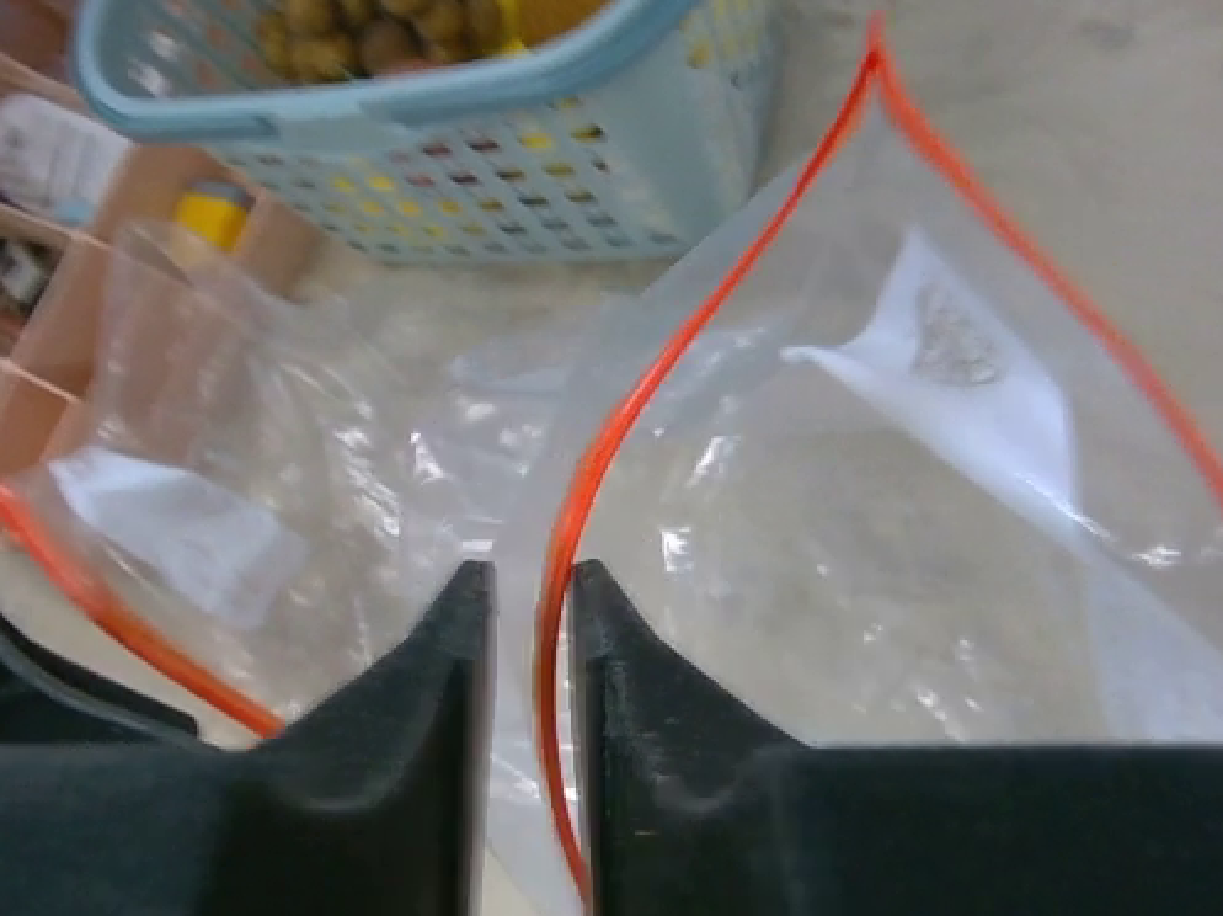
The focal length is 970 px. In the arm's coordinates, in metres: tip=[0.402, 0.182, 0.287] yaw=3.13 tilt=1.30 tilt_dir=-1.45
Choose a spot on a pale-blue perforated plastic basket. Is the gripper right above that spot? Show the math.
Pale-blue perforated plastic basket: pixel (606, 144)
Spot straight below the gripper: (834, 746)
Error right in the picture ≈ -0.038 m
Error up in the picture ≈ 0.209 m
Picture right, in the arm's axes = (cos(yaw), sin(yaw)) = (cos(3.13), sin(3.13)) = (-1.000, 0.012)
Picture up, in the arm's axes = (-sin(yaw), cos(yaw)) = (-0.012, -1.000)
Move = error right · picture right + error up · picture up = -0.038 · (-1.000, 0.012) + 0.209 · (-0.012, -1.000) = (0.035, -0.209) m
New position = tip + move = (0.402, 0.182) + (0.035, -0.209) = (0.437, -0.027) m
Distance to move = √(0.035² + (-0.209)²) = 0.212 m
Lined up (within 0.02 m)? 0.212 ≥ 0.02, so no
